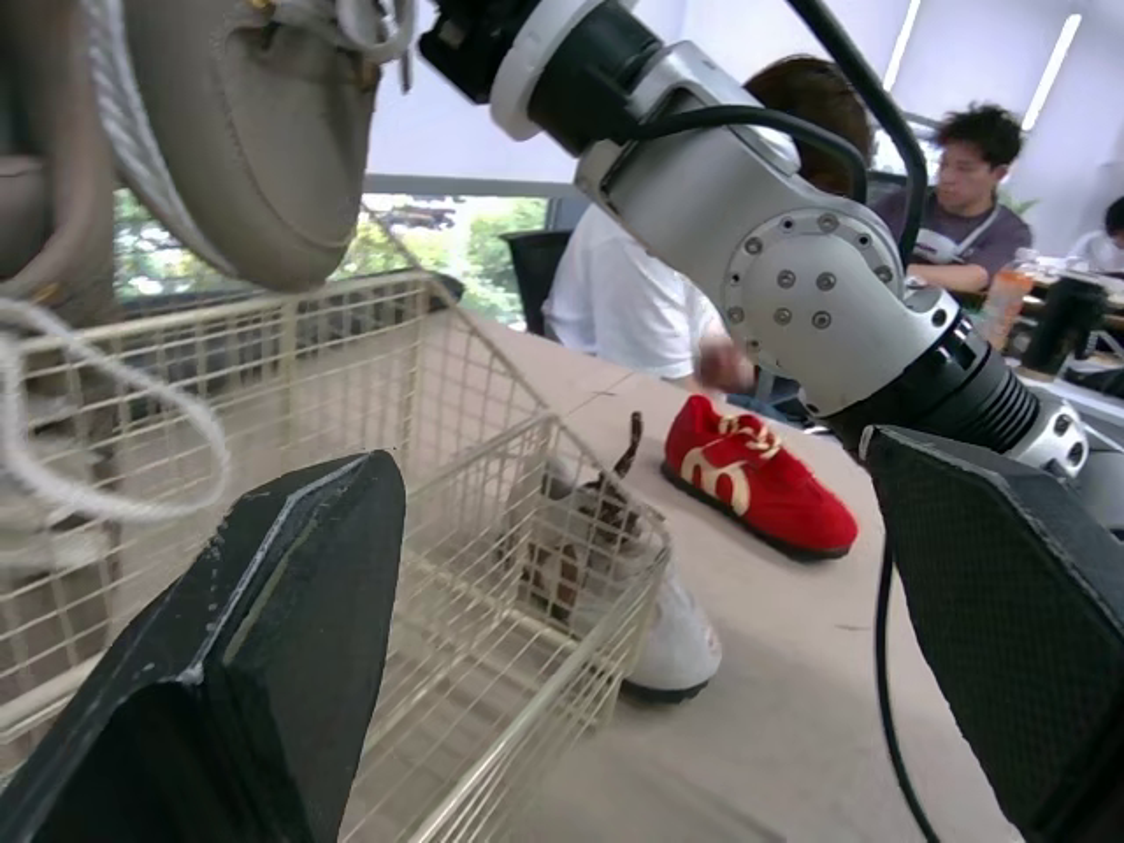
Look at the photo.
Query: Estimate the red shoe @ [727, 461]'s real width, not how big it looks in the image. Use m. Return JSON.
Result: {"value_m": 0.06}
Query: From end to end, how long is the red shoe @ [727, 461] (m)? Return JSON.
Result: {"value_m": 0.16}
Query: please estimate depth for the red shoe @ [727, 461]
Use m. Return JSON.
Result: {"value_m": 0.52}
